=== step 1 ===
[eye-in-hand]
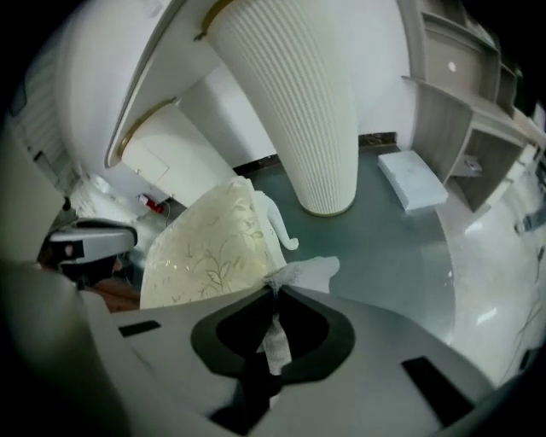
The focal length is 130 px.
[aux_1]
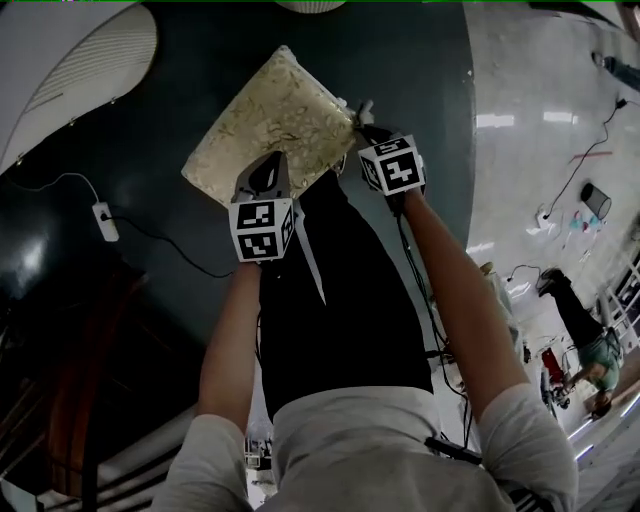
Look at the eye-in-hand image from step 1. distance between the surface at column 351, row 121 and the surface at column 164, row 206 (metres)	2.47
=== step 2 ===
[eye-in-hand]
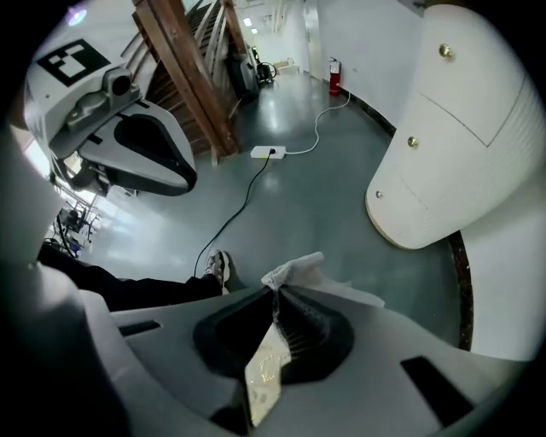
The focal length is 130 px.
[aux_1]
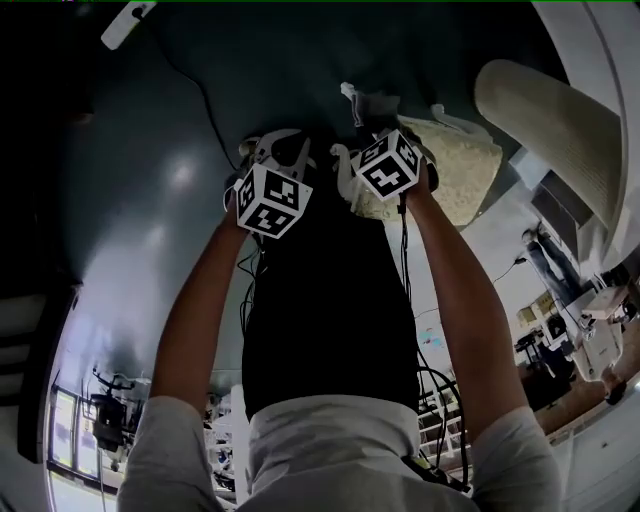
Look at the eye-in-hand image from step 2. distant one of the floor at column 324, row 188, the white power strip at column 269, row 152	white power strip
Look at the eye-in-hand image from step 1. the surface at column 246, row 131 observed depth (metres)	0.73
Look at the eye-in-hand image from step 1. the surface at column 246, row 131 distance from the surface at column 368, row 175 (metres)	0.77
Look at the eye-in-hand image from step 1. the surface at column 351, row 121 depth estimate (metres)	0.24
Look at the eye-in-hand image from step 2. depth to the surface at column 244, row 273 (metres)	0.51
